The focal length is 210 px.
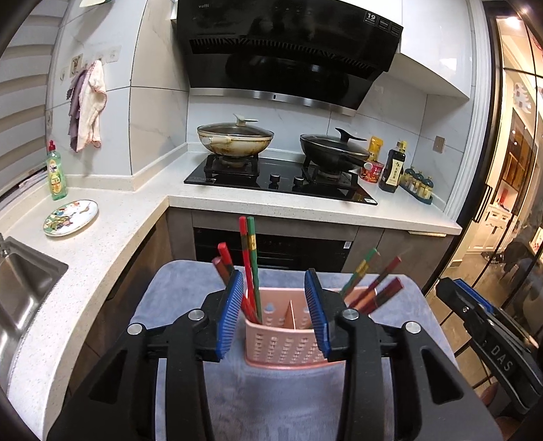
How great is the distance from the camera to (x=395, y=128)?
1.080 metres

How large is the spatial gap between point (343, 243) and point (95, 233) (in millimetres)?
814

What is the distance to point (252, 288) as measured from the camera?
264 millimetres

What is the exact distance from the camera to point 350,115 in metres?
1.006

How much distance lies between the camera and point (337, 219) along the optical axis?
69.9cm

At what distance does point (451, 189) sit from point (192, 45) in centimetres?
145.0

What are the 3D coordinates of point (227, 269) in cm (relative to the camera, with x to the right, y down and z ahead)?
(-4.0, 4.3, 18.4)

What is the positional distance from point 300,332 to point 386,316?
0.991 feet

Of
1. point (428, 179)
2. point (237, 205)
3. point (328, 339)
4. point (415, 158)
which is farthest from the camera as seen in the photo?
point (415, 158)

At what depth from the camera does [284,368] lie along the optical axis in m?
0.291

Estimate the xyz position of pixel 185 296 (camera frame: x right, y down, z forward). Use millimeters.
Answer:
(-179, 159, 400)

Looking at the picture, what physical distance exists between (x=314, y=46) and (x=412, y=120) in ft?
2.808

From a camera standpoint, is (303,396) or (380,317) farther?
(380,317)

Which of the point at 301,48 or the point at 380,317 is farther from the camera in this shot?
the point at 301,48

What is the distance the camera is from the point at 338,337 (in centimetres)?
7.0

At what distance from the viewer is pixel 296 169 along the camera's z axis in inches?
39.69

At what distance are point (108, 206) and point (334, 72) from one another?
3.524 ft

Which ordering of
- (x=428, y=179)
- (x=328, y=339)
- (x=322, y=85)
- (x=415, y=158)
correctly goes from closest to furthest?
(x=328, y=339) → (x=322, y=85) → (x=428, y=179) → (x=415, y=158)

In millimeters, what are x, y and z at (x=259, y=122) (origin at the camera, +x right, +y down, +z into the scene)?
(-67, -529, 1069)

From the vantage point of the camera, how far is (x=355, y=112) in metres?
0.985

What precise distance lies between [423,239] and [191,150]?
1.297 metres

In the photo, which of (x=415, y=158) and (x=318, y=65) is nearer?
(x=318, y=65)

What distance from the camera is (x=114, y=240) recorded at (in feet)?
1.313
